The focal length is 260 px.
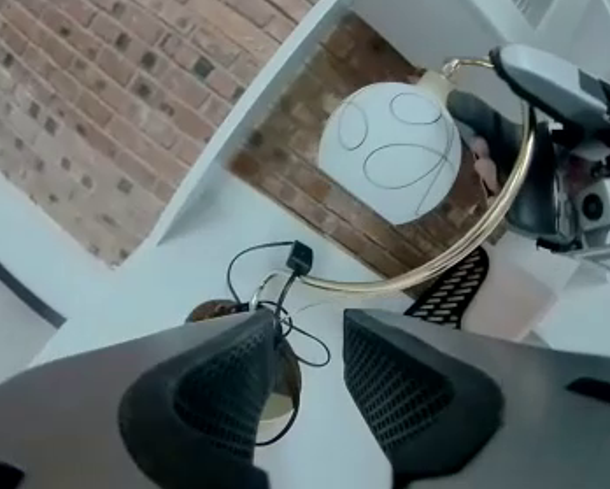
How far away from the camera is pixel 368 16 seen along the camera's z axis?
1.251 feet

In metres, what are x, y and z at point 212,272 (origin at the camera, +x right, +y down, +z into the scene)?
(-0.144, 0.047, 0.413)

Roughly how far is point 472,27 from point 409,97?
0.228 m

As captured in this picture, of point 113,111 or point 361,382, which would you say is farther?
point 113,111

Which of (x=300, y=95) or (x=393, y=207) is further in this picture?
(x=300, y=95)

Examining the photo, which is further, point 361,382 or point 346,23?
point 346,23

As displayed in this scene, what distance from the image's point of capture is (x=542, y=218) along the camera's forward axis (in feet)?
0.480

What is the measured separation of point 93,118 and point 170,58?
0.256 metres

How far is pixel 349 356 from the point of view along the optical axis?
119mm

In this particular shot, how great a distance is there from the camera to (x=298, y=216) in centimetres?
67.0

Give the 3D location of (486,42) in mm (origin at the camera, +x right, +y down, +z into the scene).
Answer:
(256, -262, 250)

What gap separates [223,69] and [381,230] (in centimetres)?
57.2

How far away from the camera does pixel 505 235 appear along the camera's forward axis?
65.1 cm

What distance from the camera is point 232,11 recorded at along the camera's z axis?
42.1 centimetres

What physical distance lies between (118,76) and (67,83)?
161 mm

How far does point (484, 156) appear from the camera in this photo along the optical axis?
0.527 feet

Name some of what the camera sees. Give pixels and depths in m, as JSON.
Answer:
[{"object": "globe", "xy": [390, 149], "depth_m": 0.186}]

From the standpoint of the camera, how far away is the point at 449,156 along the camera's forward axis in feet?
0.618
